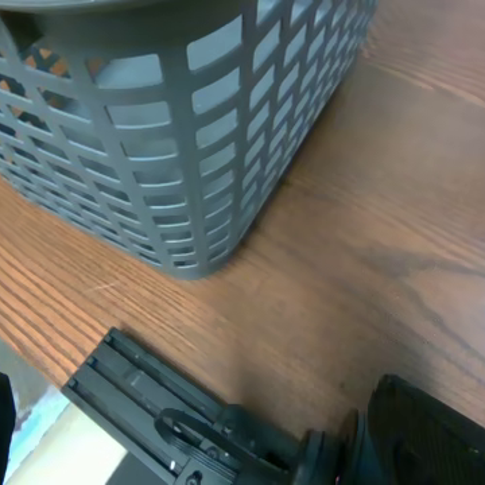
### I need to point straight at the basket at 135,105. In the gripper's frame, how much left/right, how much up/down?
2 centimeters left / 4 centimeters up

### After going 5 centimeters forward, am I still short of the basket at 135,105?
yes

